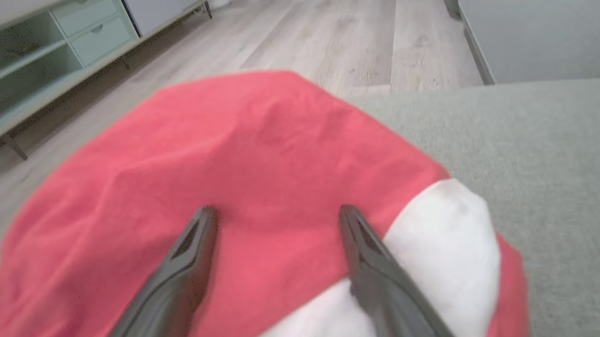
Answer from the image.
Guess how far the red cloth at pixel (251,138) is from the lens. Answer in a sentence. It's 10.5 centimeters away.
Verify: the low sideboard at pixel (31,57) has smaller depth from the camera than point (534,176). no
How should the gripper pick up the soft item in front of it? Pinch a raised fold of the fabric between the fingers and lift slowly so it doesn't slip or snag.
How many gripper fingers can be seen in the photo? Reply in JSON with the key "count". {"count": 2}
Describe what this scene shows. A gripper is positioned over a crumpled red and white cloth item that lies on a grey fabric surface. Behind it is a pale wood-look floor, with a low cabinet on slim legs at the upper left.
